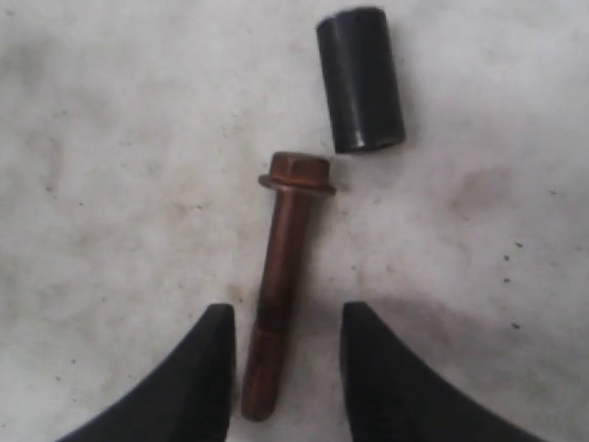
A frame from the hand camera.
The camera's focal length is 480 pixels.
Prompt: Estimate depth: the sleeve at pixel (359, 79). In metres, please.
Response: 0.112

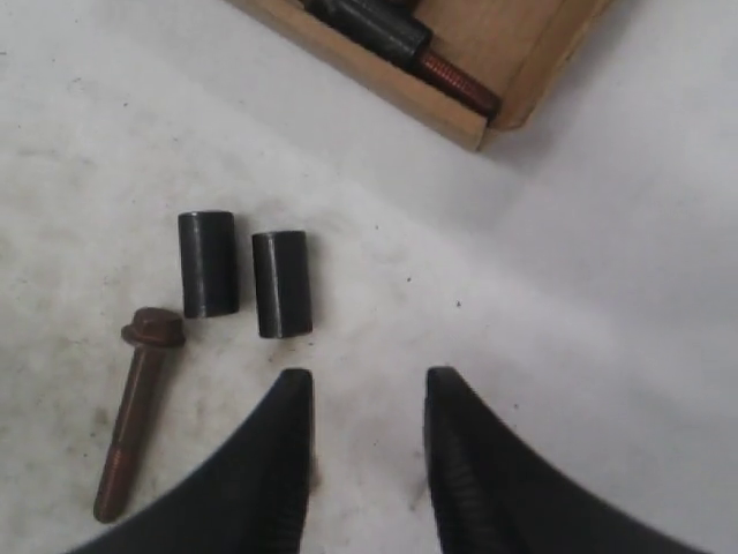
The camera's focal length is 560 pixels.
Prompt: Estimate depth: point (635, 428). In metres, please.
Response: 0.189

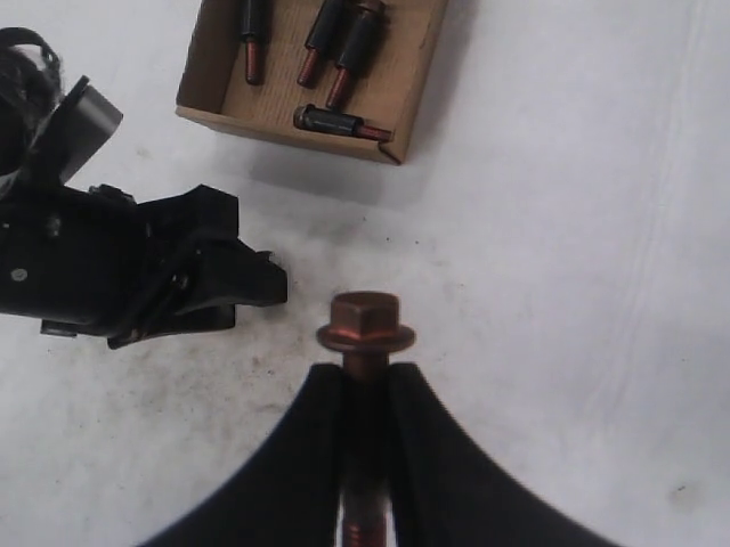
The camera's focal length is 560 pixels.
Prompt: Estimate depth: the cardboard box at pixel (224, 106). In metres, please.
Response: 0.408

